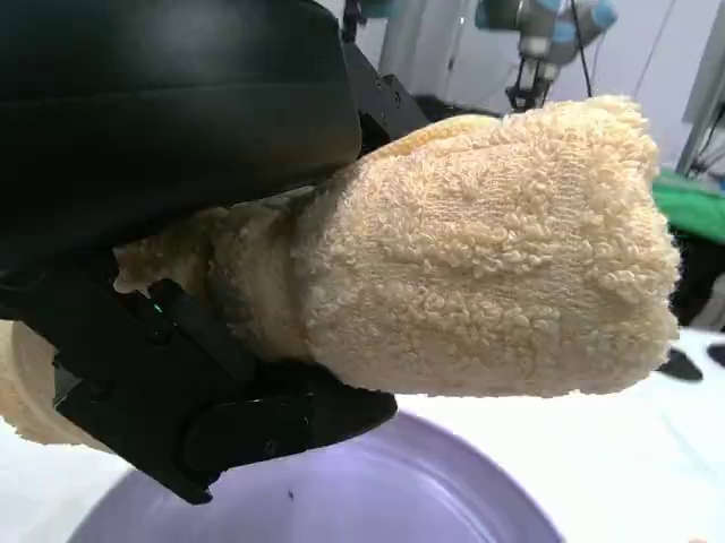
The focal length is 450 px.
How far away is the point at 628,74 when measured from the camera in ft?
4.738

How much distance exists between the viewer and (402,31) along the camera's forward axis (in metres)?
1.463

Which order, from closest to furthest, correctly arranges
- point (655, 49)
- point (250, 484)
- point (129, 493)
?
1. point (129, 493)
2. point (250, 484)
3. point (655, 49)

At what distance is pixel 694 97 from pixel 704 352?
0.955 meters

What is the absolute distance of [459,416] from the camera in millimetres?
295

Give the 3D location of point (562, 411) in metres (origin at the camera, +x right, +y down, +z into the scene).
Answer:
(0.139, 0.099, 0.318)

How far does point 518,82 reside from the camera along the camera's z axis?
3.348 feet

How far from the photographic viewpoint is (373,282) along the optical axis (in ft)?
0.243

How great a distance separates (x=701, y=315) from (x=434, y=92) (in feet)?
4.149

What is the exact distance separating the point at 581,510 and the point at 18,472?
0.285m

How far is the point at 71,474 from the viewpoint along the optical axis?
211mm

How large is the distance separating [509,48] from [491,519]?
5.557 feet

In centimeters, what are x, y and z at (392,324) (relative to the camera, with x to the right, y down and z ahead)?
(0.4, 0.8, 7.3)

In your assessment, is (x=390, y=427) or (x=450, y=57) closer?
(x=390, y=427)

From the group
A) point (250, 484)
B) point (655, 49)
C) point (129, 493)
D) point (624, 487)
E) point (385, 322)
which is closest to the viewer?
point (385, 322)

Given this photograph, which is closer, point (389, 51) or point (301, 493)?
point (301, 493)

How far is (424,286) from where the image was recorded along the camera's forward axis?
0.072 m

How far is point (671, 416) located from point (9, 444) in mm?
423

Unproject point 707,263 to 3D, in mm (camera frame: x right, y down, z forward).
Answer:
(540, -16, 702)

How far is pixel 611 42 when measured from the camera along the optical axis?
4.697 ft

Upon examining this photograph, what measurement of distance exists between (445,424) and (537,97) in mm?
977

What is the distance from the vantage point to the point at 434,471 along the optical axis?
0.233 metres

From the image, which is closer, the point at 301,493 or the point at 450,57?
the point at 301,493
